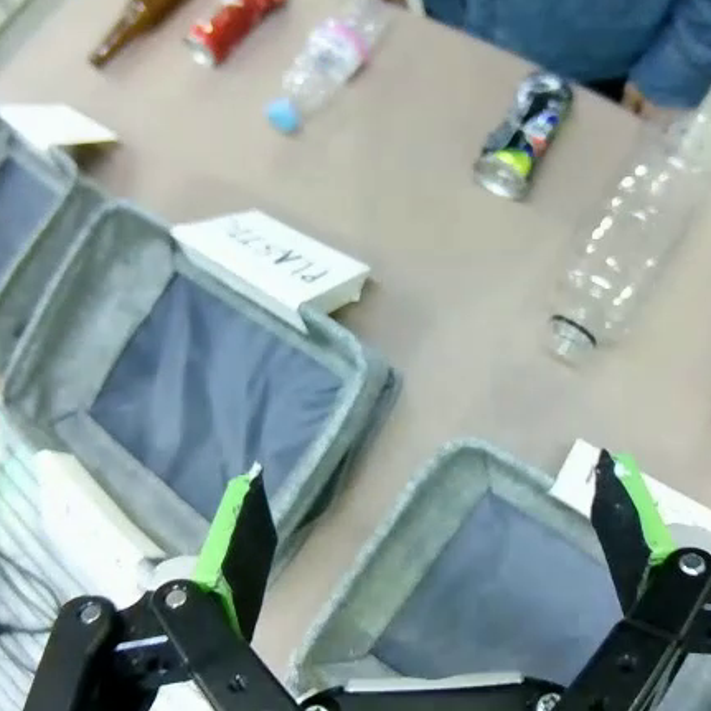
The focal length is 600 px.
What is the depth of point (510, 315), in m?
0.48
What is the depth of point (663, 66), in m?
0.57
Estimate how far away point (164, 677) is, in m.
0.09
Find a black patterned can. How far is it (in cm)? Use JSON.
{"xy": [512, 154], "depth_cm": 48.7}
